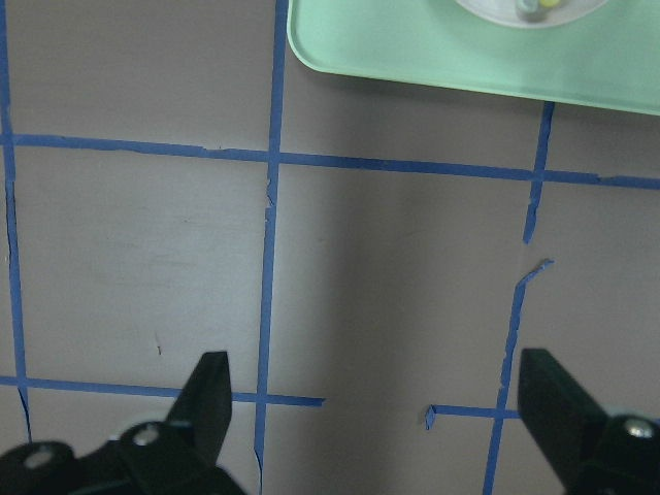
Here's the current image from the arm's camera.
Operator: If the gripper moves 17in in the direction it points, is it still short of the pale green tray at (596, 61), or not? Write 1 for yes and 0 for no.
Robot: 0
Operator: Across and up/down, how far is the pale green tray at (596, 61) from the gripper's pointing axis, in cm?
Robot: 20.1cm to the right and 14.0cm up
